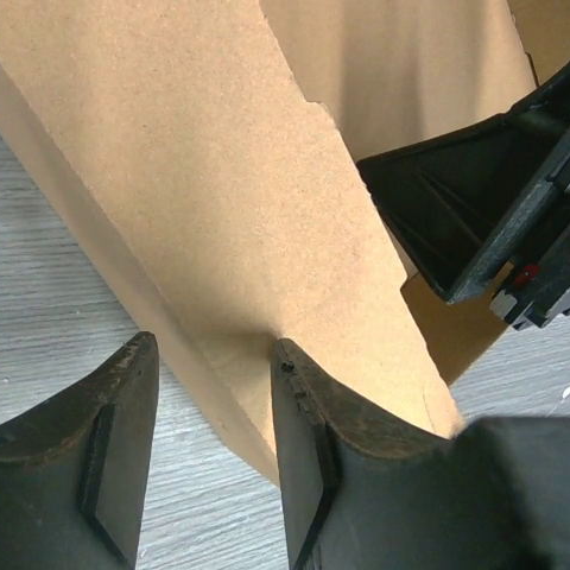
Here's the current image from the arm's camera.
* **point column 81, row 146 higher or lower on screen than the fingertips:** higher
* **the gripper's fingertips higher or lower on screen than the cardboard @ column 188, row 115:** lower
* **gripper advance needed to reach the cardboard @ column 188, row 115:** 3.4 centimeters
